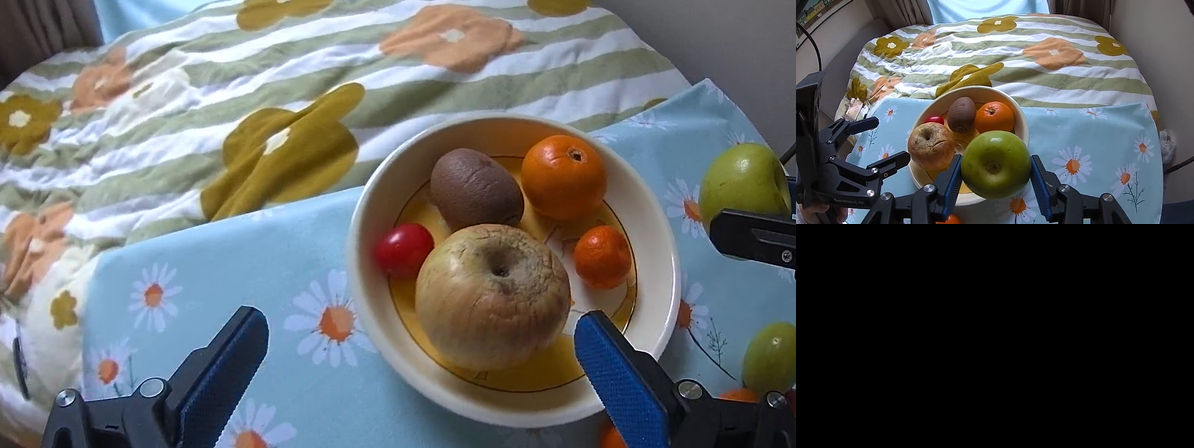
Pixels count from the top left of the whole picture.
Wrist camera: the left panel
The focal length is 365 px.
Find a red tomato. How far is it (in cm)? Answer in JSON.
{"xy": [403, 250], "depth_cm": 19.5}
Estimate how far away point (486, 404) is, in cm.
15.1
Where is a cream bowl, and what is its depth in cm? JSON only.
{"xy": [659, 224], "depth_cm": 20.0}
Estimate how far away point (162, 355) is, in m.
0.182
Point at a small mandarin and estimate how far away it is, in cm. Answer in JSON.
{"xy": [601, 257], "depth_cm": 18.5}
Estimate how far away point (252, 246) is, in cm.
23.0
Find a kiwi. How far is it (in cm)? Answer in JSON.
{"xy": [476, 188], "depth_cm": 20.4}
